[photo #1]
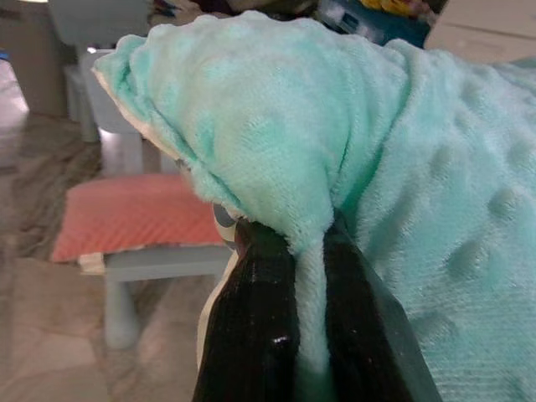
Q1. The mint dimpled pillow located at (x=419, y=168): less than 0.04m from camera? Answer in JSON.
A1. {"result": false}

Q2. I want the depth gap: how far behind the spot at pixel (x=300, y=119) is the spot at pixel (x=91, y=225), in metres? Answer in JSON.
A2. {"result_m": 0.637}

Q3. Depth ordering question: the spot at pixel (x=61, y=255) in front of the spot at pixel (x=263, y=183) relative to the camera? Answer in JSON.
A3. {"result": false}

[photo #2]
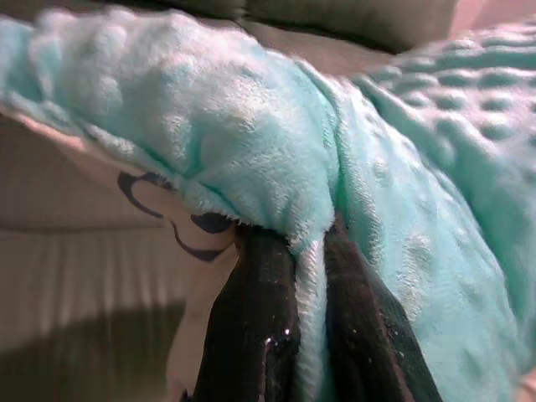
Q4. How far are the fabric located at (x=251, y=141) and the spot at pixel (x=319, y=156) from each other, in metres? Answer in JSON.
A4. {"result_m": 0.019}

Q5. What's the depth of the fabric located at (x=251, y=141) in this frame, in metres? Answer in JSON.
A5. {"result_m": 0.078}

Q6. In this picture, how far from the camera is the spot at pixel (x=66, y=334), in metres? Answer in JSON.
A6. {"result_m": 0.401}

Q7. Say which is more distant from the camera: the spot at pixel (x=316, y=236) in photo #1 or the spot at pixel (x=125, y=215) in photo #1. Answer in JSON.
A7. {"result": "spot at pixel (x=125, y=215) in photo #1"}

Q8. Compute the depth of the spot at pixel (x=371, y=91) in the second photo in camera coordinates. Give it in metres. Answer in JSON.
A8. {"result_m": 0.172}

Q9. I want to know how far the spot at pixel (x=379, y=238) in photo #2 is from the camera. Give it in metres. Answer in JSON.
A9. {"result_m": 0.094}

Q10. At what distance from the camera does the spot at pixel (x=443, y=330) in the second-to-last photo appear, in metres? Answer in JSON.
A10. {"result_m": 0.081}

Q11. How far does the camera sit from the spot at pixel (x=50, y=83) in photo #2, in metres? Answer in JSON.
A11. {"result_m": 0.103}

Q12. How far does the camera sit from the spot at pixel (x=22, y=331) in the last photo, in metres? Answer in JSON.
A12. {"result_m": 0.386}

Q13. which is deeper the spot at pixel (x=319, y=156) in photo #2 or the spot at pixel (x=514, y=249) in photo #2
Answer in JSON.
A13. {"result": "spot at pixel (x=514, y=249) in photo #2"}

